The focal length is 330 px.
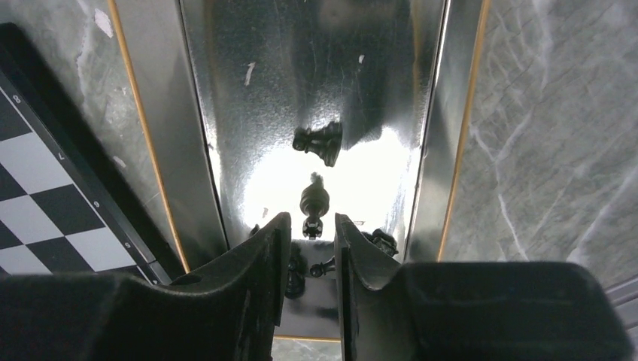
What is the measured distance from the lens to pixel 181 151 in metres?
0.15

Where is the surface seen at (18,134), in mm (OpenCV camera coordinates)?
(-157, -23, 166)

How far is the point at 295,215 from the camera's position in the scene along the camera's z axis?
197mm

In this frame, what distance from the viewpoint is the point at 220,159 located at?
7.08 inches

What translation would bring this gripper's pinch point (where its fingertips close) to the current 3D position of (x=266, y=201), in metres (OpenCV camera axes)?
(-0.029, -0.005, 0.044)

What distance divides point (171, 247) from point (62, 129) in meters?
0.10

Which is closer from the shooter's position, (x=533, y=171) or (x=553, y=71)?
(x=553, y=71)

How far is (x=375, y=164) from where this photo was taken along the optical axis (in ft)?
0.58

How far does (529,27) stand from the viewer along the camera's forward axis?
14.0cm

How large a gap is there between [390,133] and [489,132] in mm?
50

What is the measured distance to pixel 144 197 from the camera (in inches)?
7.91

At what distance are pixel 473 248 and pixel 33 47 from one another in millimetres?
264

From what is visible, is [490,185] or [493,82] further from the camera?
[490,185]

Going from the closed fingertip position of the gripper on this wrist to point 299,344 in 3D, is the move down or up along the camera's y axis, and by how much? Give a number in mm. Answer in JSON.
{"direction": "down", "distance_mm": 117}

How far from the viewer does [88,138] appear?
17.8 cm

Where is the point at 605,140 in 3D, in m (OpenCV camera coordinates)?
(0.141, -0.020, 0.163)

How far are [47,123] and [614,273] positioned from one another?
340 millimetres

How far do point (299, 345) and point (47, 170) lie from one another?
21.3 cm

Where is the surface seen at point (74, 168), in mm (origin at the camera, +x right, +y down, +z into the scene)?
(-135, -6, 174)

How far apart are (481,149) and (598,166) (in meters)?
0.06

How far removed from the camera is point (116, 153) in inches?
7.34

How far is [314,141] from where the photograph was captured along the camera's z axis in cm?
17.1

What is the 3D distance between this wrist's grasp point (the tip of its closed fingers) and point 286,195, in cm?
4.5

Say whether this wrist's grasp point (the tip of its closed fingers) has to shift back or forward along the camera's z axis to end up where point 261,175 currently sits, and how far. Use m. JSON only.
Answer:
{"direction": "forward", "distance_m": 0.035}
